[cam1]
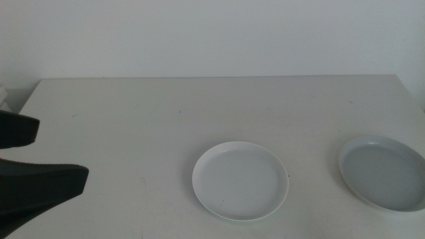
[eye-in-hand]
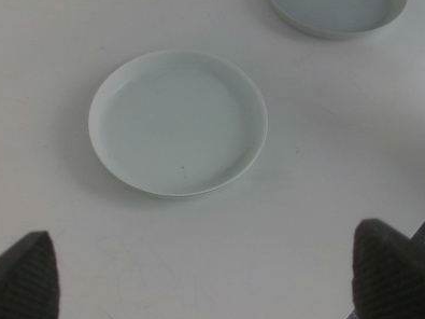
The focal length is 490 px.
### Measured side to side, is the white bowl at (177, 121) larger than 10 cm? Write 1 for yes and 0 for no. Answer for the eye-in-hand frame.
1

